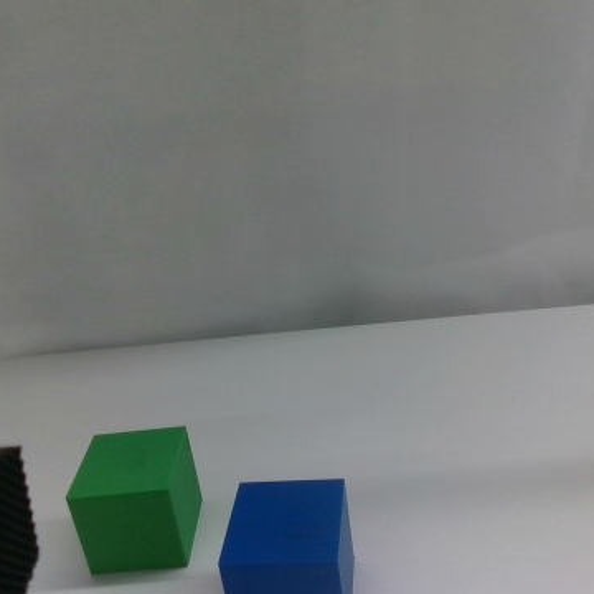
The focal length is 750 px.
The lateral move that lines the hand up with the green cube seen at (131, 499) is 94 mm left.
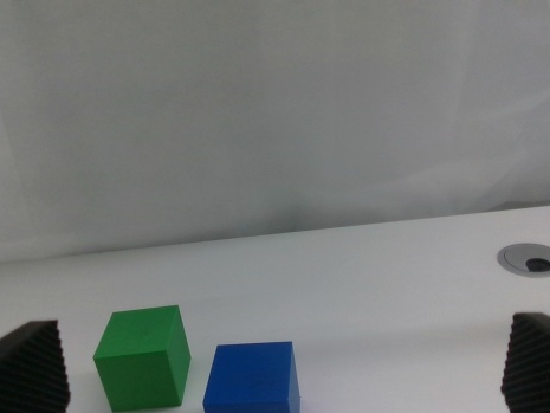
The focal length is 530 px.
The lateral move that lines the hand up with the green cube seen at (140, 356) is 92 mm left.
